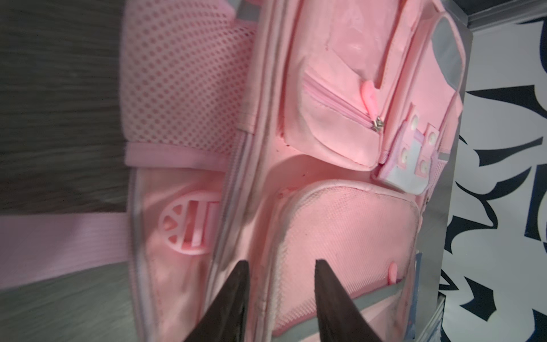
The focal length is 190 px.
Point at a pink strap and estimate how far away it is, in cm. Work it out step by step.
Position in the image: (86, 235)
Edges: (62, 214), (65, 273)
Span in pixels = √((65 − 62)² + (273 − 214)²) = 59 px
Real span ≈ 2.9 cm
Distance = focal length × real span / span in pixels = 190 × 2.9 / 59 = 9.3 cm
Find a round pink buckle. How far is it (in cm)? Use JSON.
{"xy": [187, 223], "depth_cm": 10.6}
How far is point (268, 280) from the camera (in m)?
0.110
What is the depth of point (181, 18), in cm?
8.6
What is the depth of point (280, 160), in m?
0.115
